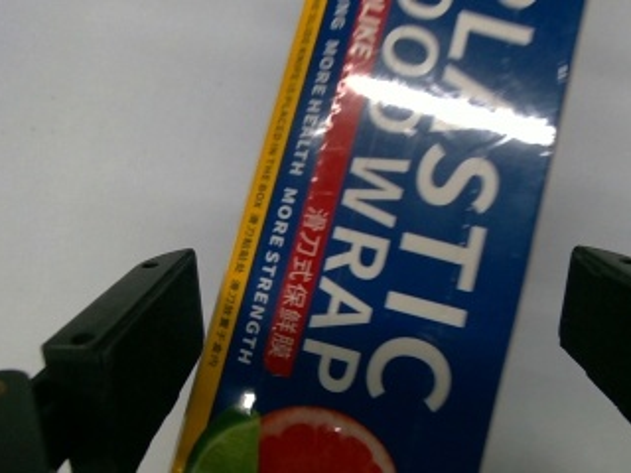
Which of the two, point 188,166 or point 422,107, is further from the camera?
point 188,166

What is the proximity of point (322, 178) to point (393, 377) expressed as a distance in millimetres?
37

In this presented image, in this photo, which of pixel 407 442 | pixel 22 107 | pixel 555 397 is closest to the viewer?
pixel 407 442

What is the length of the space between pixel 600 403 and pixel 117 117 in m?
0.175

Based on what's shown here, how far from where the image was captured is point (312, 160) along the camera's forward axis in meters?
0.078

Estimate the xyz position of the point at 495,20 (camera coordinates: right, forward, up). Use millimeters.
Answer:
(34, 78, 41)

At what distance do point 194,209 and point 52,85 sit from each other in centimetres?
6.4

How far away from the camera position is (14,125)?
14.5 cm

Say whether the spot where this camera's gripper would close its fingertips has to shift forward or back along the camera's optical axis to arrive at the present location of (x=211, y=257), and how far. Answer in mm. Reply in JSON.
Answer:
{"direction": "forward", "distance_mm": 24}

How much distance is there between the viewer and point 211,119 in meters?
0.139

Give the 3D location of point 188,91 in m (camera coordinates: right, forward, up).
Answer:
(-0.041, 0.141, 0.047)

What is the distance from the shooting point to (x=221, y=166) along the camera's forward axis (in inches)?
5.42

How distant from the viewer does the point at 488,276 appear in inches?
2.84

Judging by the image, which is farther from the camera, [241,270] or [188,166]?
[188,166]

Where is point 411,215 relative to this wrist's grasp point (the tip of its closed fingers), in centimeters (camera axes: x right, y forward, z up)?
(0.1, -3.7, 1.0)

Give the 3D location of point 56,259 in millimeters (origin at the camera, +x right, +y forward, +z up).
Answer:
(-81, 140, -7)

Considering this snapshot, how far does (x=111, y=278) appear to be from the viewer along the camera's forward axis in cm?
13.8

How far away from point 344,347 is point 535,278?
0.273 ft

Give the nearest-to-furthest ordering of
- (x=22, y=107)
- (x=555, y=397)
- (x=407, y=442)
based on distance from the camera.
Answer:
(x=407, y=442)
(x=555, y=397)
(x=22, y=107)

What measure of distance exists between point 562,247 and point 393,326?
0.277 feet

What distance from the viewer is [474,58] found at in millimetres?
78

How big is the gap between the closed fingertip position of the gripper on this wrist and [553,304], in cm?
6.0

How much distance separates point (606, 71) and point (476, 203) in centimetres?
9.8

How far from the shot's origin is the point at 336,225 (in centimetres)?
7.6

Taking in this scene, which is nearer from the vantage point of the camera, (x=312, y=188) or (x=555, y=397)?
(x=312, y=188)

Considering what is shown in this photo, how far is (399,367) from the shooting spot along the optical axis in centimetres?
7.2

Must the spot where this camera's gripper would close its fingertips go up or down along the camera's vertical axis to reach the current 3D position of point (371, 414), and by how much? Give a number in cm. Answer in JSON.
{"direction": "down", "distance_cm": 2.4}
